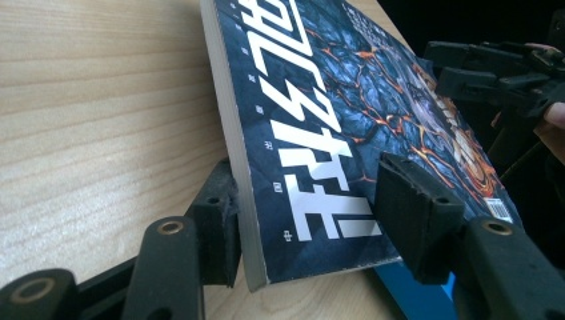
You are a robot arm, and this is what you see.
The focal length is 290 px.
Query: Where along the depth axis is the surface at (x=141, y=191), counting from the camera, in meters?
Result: 0.119 meters
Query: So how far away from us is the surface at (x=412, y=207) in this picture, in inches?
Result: 3.0 inches
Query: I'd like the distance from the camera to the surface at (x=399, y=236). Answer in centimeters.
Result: 8.3 centimeters
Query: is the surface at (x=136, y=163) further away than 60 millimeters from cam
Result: yes
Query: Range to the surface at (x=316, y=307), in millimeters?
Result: 146 millimeters
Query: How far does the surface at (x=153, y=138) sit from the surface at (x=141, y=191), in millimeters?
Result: 26 millimeters
